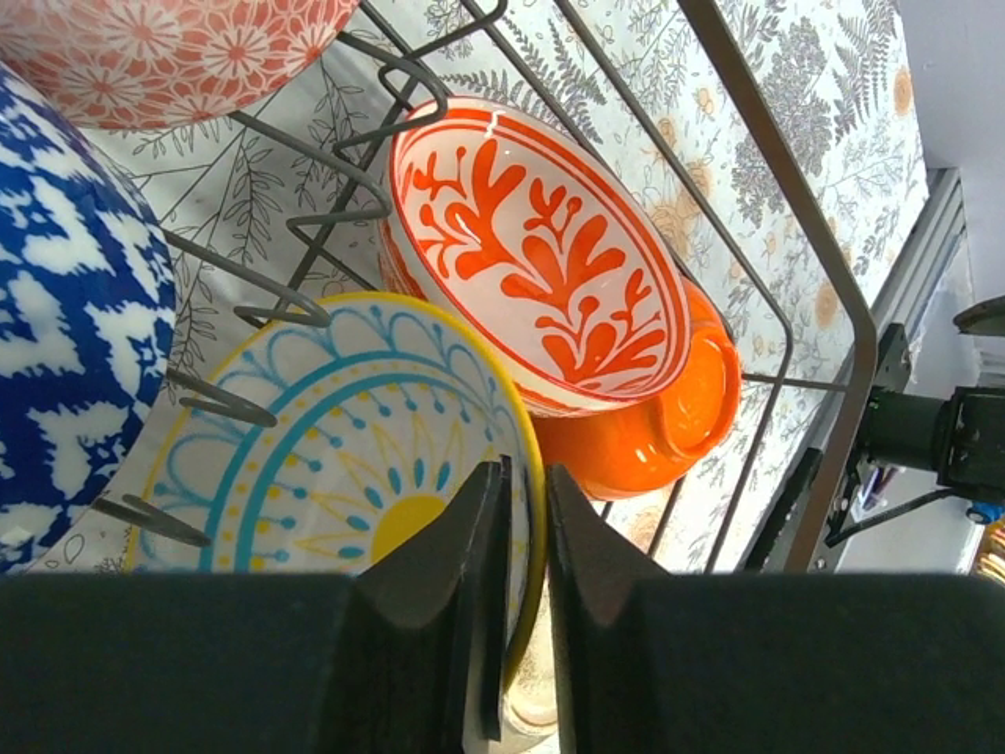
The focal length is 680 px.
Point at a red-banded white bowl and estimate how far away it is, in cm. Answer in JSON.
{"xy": [523, 244], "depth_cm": 26.2}
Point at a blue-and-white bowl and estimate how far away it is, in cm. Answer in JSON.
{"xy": [19, 286], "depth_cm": 9.1}
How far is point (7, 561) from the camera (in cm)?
9.9
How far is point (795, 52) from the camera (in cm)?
45.1
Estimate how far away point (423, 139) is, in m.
0.209
